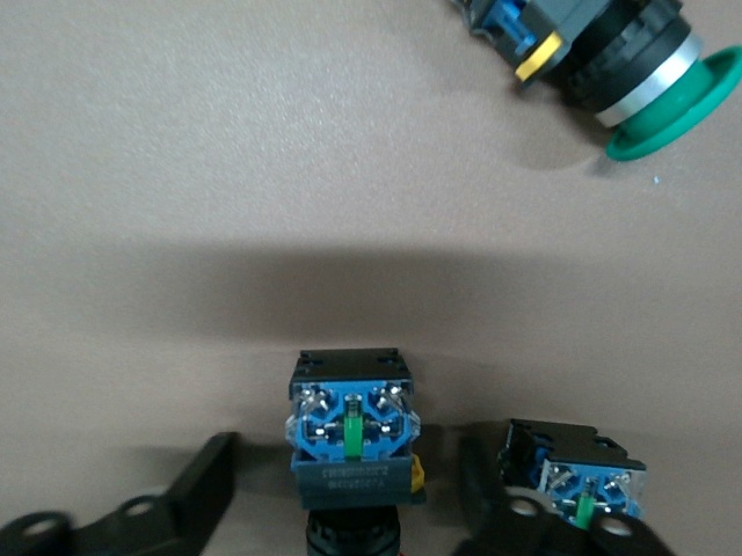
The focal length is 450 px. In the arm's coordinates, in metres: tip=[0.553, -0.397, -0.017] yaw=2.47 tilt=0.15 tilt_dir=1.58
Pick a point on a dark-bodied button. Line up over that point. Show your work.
Dark-bodied button: at (348, 434)
Going straight down, the gripper lands at: (346, 452)
Error right in the image: about 0.001 m
Error up in the image: about 0.029 m
Image right, in the arm's axes = (cos(yaw), sin(yaw)) = (cos(2.47), sin(2.47)) = (-0.783, 0.622)
Image up, in the arm's axes = (-sin(yaw), cos(yaw)) = (-0.622, -0.783)
Move = error right * image right + error up * image up = 0.001 * (-0.783, 0.622) + 0.029 * (-0.622, -0.783) = (-0.019, -0.022) m
Target = tip + move = (0.553, -0.397) + (-0.019, -0.022) = (0.534, -0.419) m
Length of the move = sqrt((-0.019)^2 + (-0.022)^2) = 0.029 m
Lined up before the move (within 0.02 m)? 0.029 >= 0.02, so no
